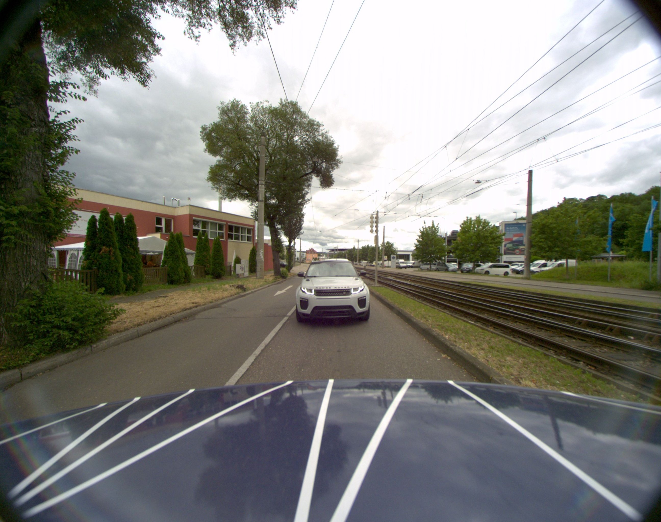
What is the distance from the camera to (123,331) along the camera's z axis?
17.2 ft

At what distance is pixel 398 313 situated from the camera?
22.1 ft

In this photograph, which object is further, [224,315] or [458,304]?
[458,304]

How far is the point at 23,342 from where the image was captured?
3481 millimetres

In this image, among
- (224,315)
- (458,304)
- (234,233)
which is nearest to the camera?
(224,315)

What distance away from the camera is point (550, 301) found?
1000cm

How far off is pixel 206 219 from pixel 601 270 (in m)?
39.3

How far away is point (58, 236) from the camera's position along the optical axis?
12.9 ft

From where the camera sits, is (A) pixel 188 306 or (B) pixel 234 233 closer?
(A) pixel 188 306

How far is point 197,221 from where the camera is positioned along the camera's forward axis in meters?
24.1

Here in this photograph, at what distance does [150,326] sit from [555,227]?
2911 centimetres

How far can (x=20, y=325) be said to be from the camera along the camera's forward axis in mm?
3547

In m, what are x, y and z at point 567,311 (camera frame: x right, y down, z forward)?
(8.21, 1.66, 8.09)

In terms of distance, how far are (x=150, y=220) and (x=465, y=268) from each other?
143 ft

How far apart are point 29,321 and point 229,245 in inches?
979

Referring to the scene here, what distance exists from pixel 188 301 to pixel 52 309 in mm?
4926

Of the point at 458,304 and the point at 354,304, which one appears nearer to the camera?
the point at 354,304

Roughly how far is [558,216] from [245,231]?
32437 mm

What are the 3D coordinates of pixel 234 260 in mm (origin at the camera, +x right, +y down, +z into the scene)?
(-10052, -320, 23960)

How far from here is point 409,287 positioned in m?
15.7

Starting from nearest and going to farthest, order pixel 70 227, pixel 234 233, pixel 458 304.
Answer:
pixel 70 227 < pixel 458 304 < pixel 234 233

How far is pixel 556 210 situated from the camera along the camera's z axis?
71.0 ft

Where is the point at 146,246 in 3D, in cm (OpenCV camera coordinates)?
(-1216, -113, 1524)
